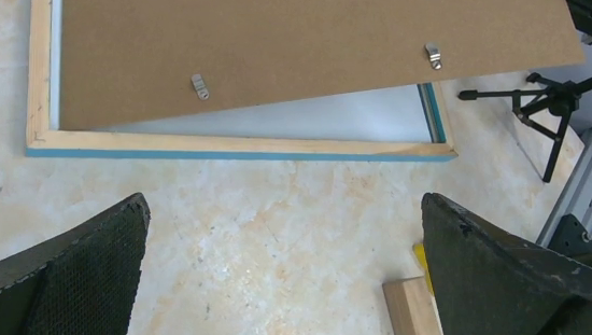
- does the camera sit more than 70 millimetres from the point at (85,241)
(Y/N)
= Y
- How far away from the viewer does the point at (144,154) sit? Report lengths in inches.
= 14.8
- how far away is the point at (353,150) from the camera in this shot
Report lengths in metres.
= 0.471
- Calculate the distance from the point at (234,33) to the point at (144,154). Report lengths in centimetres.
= 12.1
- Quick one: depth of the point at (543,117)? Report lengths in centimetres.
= 63.7
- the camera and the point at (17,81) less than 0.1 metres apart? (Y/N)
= N
